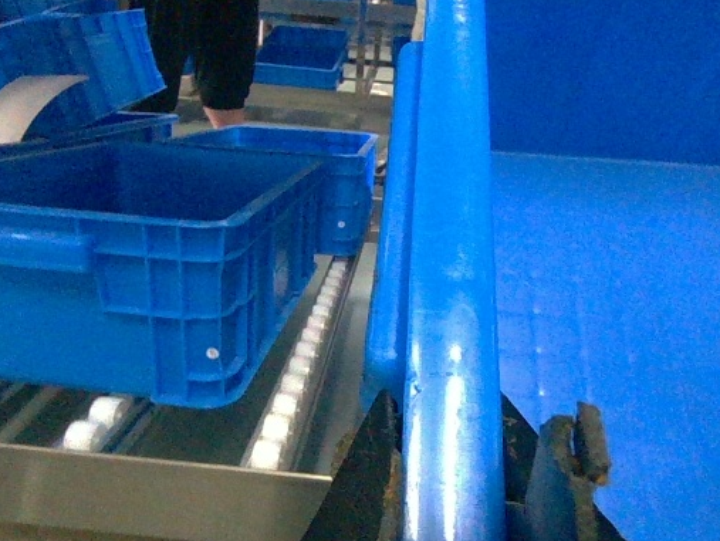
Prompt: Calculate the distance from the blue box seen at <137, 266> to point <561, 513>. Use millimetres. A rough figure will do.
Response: The estimated distance from point <561, 513> to the blue box seen at <137, 266> is 442 mm.

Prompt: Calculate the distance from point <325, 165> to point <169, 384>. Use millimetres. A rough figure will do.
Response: The estimated distance from point <169, 384> to point <325, 165> is 463 mm.

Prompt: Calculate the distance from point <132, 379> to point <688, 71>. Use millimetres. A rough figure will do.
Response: The estimated distance from point <688, 71> to point <132, 379> is 468 mm.

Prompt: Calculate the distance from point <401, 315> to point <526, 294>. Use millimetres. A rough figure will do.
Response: The estimated distance from point <526, 294> to point <401, 315> is 183 mm.

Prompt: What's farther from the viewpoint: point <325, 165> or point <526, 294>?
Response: Out of point <325, 165> and point <526, 294>, the one further from the camera is point <325, 165>.

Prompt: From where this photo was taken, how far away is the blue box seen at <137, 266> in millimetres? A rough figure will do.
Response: The z-distance from the camera to the blue box seen at <137, 266> is 461 mm.

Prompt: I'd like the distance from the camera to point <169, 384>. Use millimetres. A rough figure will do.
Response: The distance between the lens and point <169, 384> is 501 mm.

